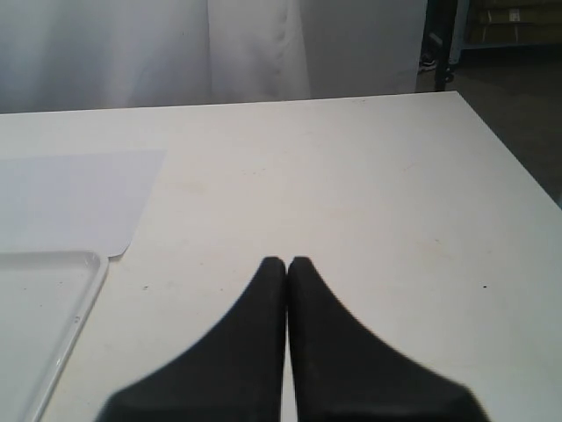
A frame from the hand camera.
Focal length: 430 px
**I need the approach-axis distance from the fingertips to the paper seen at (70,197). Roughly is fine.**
35 cm.

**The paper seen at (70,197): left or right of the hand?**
Left.

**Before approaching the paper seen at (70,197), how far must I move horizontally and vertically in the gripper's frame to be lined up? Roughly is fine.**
Left 23 cm / down 10 cm.

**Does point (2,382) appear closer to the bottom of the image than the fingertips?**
Yes.

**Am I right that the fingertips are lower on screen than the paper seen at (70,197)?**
Yes.

